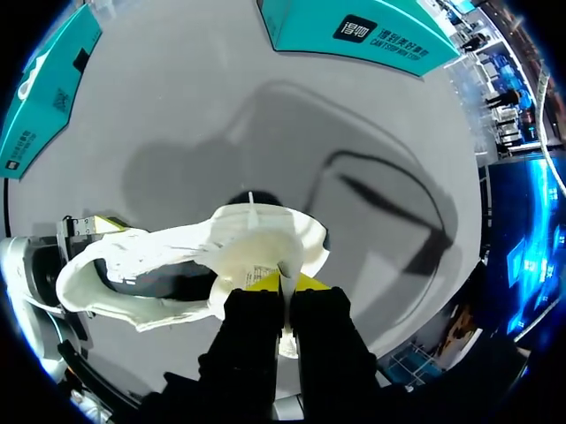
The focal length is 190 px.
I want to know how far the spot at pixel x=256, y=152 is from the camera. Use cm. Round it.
Estimated at 21 cm.
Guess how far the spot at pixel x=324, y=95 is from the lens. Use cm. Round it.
It's roughly 23 cm from the lens.
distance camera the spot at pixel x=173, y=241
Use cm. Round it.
That's 16 cm.
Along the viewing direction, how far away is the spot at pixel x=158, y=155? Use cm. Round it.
19 cm, roughly.
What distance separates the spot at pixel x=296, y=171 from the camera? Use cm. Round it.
It's about 22 cm away.
